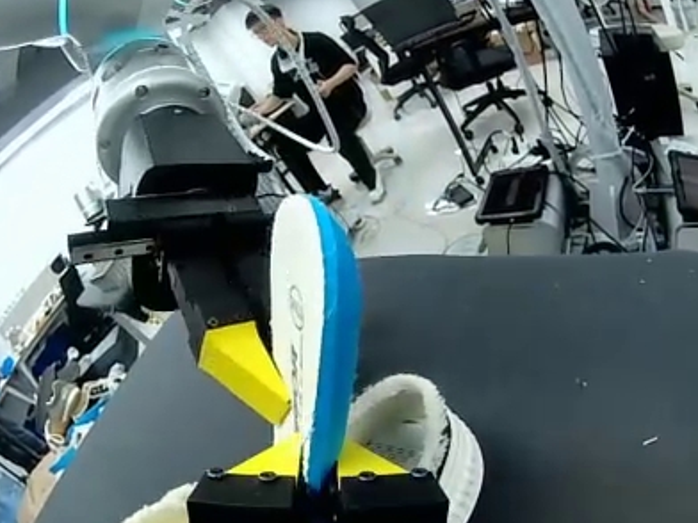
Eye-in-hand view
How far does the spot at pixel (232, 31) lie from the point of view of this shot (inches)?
Around 178 in.
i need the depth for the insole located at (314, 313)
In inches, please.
Around 4 in.
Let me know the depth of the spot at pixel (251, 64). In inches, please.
Around 177 in.
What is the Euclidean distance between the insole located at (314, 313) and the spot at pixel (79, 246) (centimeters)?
Around 12 cm.
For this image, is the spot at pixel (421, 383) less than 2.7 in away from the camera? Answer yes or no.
No.
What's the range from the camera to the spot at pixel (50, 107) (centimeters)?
Around 318 cm.
